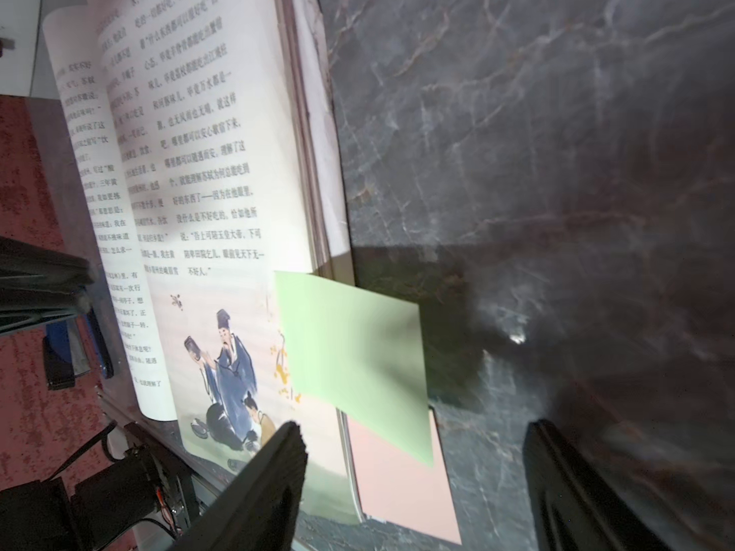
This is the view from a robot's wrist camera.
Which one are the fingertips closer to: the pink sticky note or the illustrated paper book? pink sticky note
